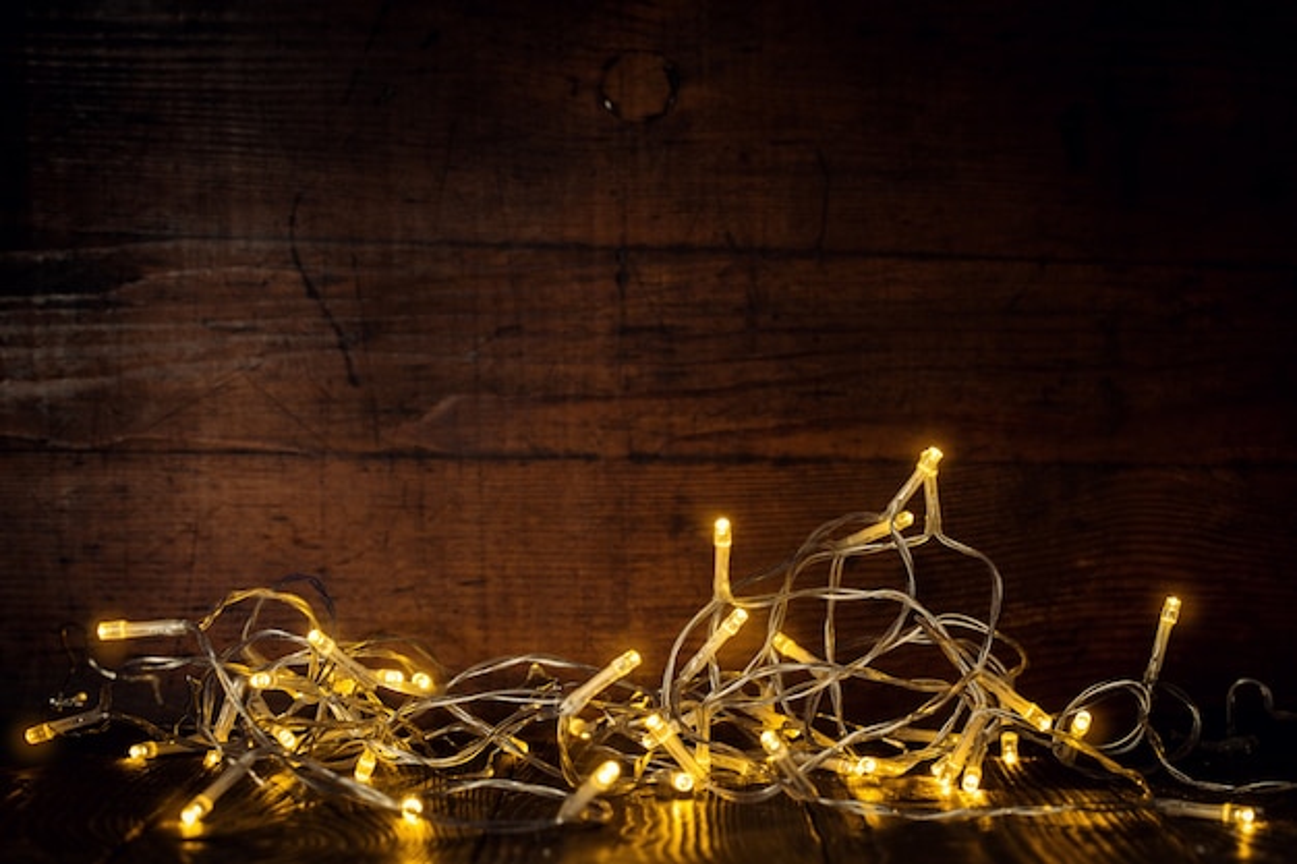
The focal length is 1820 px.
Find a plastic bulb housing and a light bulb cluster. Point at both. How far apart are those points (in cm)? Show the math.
Plastic bulb housing: pixel (1161, 639), depth ~ 58.6 cm
Light bulb cluster: pixel (711, 717), depth ~ 56.9 cm
Offset across the image ~ 14.7 cm
Depth offset = 58.6 - 56.9 = 1.7 cm
Total distance = sqrt(offset across the image**2 + depth offset**2) = sqrt(14.7**2 + 1.7**2) = 14.8 cm
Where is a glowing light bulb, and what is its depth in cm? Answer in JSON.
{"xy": [1213, 813], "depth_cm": 53.5}
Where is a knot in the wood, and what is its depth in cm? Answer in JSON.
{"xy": [639, 85], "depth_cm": 62.6}
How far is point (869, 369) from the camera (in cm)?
62.9
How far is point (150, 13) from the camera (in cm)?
61.8
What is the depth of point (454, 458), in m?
0.620
